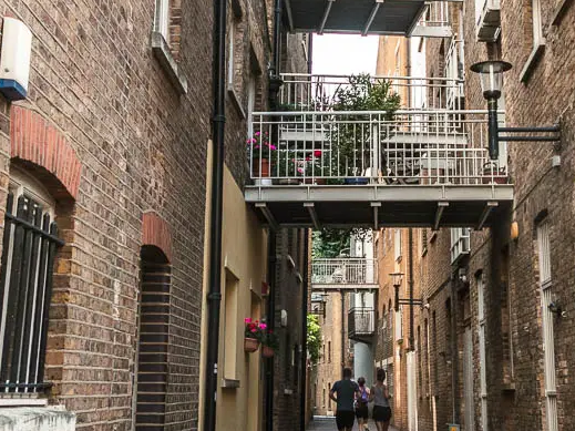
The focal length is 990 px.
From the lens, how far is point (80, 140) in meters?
5.87

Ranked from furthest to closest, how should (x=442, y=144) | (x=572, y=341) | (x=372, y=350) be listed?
(x=372, y=350)
(x=442, y=144)
(x=572, y=341)

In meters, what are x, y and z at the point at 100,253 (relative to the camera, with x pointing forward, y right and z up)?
(6.39, -1.19, -0.24)

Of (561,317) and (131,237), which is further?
(561,317)

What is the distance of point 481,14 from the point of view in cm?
1468

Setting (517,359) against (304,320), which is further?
(304,320)

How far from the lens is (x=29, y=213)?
5316 mm

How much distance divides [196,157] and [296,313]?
1277cm

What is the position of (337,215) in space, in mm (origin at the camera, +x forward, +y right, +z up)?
(14452, 734, 2)

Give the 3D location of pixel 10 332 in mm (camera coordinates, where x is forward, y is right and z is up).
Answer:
(5106, -1390, -587)

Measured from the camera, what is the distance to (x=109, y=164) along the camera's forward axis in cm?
654

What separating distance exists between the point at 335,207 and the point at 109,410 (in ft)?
24.6

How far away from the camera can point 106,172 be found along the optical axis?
6.50 m

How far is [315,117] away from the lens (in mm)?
14382

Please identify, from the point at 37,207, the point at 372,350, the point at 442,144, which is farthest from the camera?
the point at 372,350

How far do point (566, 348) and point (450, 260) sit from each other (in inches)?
412

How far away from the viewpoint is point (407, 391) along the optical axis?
31841mm

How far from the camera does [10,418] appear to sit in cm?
464

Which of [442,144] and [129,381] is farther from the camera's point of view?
[442,144]

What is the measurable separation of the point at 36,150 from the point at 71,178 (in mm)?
660

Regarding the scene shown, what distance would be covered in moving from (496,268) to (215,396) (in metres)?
6.09

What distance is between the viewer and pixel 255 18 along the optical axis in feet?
46.2

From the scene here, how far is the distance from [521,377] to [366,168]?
359 cm
